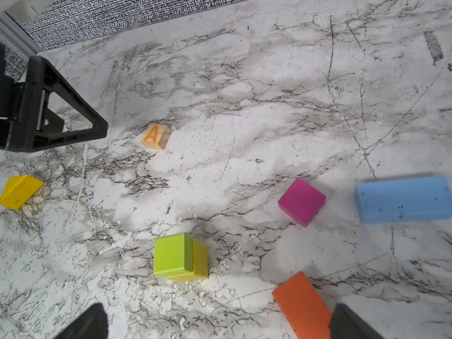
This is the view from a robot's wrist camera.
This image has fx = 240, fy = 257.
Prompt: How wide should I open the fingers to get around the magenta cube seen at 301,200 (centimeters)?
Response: around 3.2 cm

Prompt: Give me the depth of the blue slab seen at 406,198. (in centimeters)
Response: around 18.3 cm

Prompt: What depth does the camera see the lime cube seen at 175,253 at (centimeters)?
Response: around 19.9 cm

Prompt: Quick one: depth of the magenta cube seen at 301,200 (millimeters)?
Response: around 212 mm

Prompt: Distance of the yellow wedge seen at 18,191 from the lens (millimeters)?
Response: around 365 mm

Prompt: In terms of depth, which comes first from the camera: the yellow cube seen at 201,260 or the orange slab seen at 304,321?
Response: the orange slab

